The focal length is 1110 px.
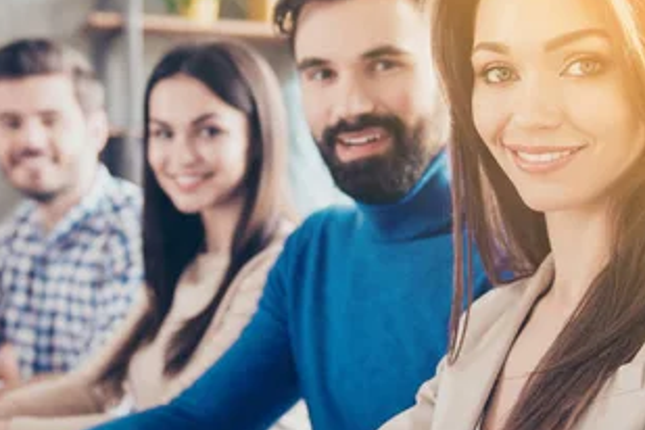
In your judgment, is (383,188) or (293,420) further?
(293,420)

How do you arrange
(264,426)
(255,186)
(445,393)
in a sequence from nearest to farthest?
1. (445,393)
2. (264,426)
3. (255,186)

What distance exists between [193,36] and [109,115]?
1.52 feet

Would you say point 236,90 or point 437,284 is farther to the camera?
point 236,90

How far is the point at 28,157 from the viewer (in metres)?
3.26

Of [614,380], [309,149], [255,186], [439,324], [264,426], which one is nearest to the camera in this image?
[614,380]

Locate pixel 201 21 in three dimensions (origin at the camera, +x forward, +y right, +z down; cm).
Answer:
(431, -47, -75)

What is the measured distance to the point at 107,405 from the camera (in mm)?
2149

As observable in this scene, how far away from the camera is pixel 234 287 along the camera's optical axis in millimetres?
1853

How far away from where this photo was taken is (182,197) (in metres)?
1.99

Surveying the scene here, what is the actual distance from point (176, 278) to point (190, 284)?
0.05 m

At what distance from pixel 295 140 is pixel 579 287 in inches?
146

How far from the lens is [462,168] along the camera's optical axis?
3.61ft

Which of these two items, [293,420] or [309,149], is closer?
[293,420]

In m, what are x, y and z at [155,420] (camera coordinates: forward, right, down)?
(1.52, -0.23, 0.28)

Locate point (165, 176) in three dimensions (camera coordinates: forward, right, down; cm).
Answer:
(201, -28, -7)

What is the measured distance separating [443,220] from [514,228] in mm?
373

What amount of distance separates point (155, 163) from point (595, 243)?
1.20 metres

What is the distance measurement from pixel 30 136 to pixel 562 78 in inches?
103

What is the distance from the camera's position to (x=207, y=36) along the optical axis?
446 centimetres

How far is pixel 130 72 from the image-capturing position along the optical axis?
426cm

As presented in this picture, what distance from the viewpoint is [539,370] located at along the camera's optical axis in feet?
2.97

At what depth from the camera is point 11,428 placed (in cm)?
169
